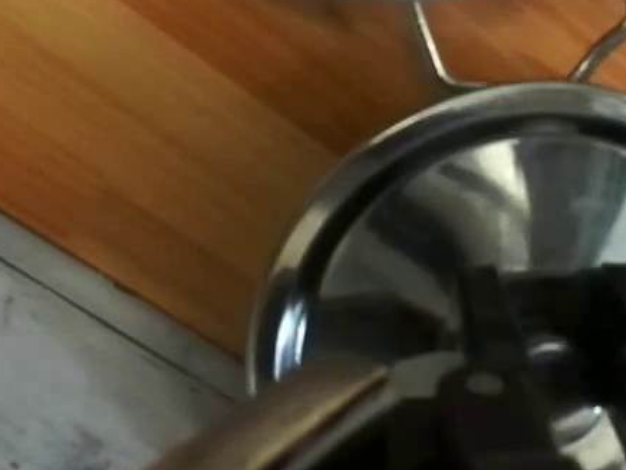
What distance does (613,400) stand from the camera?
15.0 centimetres

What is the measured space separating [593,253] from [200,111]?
3.40 inches

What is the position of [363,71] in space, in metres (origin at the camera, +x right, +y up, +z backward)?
(0.010, 0.033, -0.213)

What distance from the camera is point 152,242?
0.760ft

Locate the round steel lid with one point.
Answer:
[539, 204]

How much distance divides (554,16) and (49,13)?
9.9 cm

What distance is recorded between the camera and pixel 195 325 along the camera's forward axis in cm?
24.1

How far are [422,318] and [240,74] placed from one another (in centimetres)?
6.6

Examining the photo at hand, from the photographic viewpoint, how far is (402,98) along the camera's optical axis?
0.215 metres

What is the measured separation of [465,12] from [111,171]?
0.081 m

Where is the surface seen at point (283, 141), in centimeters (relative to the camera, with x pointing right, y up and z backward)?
(-0.6, 1.9, -22.0)

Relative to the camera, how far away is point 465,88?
0.212 m

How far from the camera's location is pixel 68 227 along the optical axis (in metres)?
0.231

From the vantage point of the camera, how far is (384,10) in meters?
0.207

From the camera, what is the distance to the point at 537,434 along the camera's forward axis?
0.107 meters
